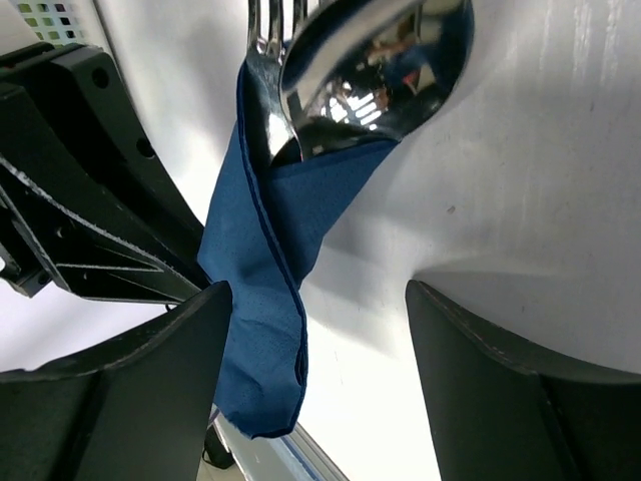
Query: In image coordinates, is the silver utensil near (373, 67) located right or left of the napkin near (270, 217)?
Result: Right.
Query: Which vertical direction in the frame gets the silver utensil near (373, 67) over to the napkin near (270, 217)?
Result: Down.
